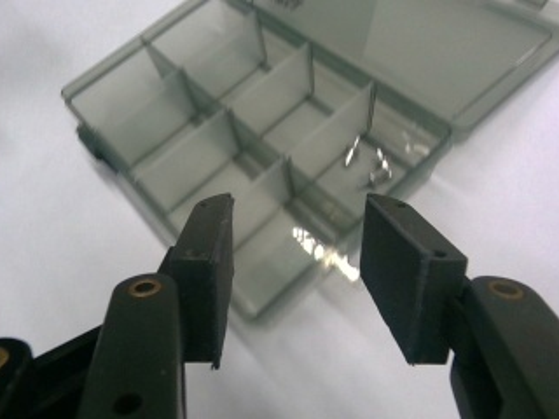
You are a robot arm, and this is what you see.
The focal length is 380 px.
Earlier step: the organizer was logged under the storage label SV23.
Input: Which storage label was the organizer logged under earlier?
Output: SV23
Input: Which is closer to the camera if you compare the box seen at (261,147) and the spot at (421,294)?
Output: spot at (421,294)
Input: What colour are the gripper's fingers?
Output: Black
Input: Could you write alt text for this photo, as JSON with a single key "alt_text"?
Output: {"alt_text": "Gripper fingers above an open translucent organizer box with dividers and a few small shiny items inside, on a white surface"}
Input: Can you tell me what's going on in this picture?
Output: A two-fingered gripper is held over an open, see-through compartment box with a few small shiny pieces in one section, all on a white surface.
